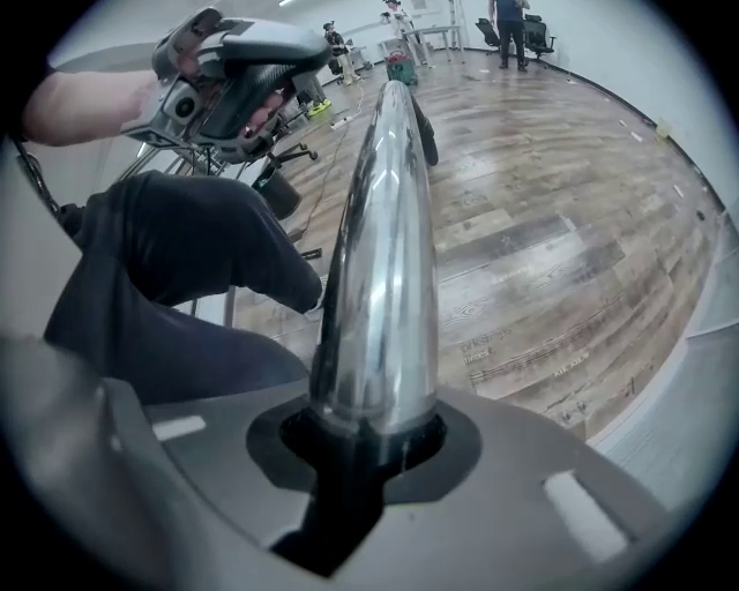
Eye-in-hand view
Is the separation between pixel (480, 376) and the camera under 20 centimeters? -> No
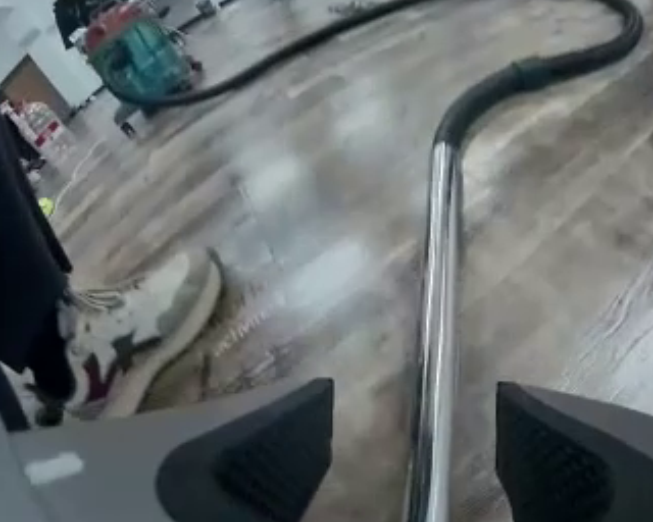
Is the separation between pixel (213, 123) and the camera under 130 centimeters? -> Yes
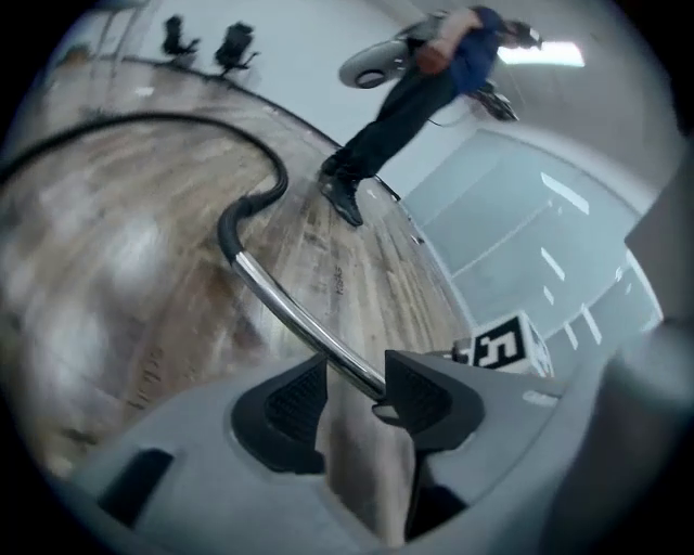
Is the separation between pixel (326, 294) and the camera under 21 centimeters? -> No
